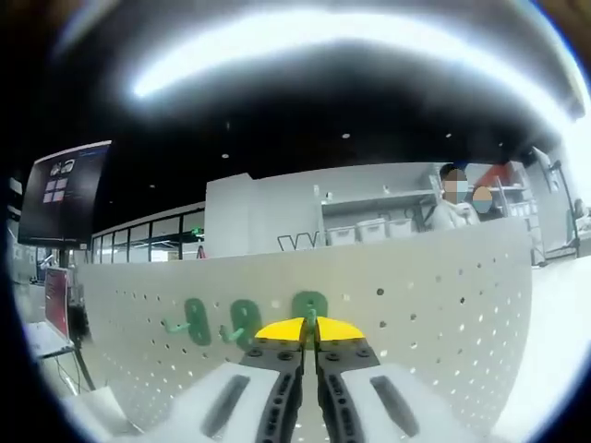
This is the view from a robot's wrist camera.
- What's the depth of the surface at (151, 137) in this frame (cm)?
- The camera is 171.5 cm from the surface at (151, 137).
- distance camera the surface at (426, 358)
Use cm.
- 11.1 cm.
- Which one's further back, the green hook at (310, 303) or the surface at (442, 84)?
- Probably the surface at (442, 84).
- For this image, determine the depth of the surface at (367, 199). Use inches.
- 83.9 in or so.
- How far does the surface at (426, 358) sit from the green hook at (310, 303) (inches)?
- Roughly 4.4 in in a straight line.
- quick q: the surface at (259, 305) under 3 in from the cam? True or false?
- False.
